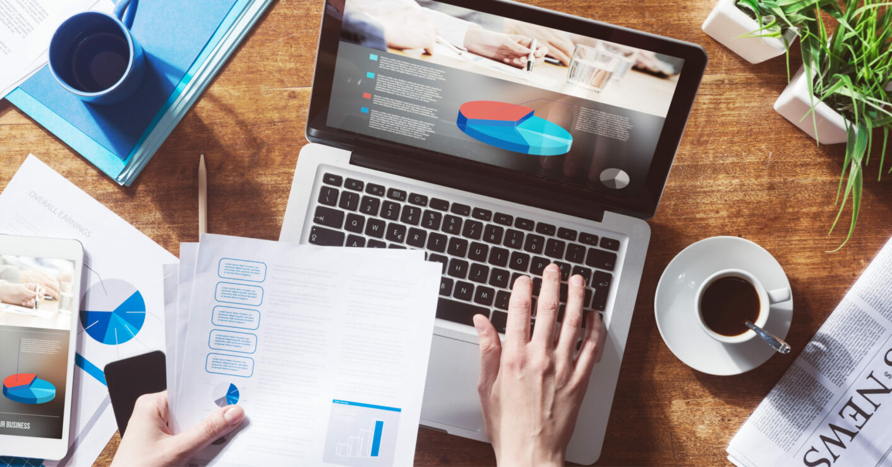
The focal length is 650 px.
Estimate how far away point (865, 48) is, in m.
0.51
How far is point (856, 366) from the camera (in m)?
0.57
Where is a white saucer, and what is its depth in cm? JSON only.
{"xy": [686, 315], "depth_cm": 57.3}
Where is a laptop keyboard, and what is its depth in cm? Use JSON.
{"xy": [463, 244], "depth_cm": 56.7}
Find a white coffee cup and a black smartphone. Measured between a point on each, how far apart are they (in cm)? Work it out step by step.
White coffee cup: pixel (762, 304), depth ~ 54.6 cm
Black smartphone: pixel (134, 382), depth ~ 59.4 cm
Offset in the image plane ~ 55.4 cm
Depth offset = 59.4 - 54.6 = 4.8 cm
Distance = sqrt(offset in the image plane**2 + depth offset**2) = sqrt(55.4**2 + 4.8**2) = 55.6 cm
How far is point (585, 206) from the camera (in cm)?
56.7
